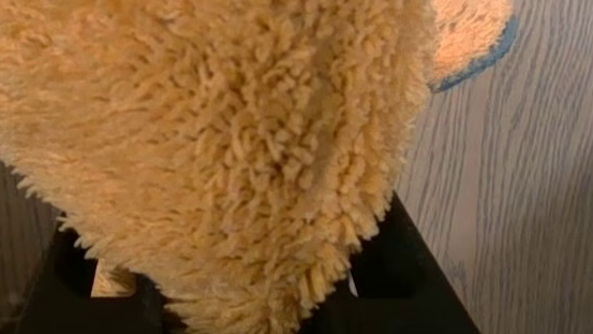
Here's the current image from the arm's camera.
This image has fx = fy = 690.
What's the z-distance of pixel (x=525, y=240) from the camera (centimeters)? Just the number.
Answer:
56.8
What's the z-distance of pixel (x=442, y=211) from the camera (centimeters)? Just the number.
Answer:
54.3
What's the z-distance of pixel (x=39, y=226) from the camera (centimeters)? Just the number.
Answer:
50.7
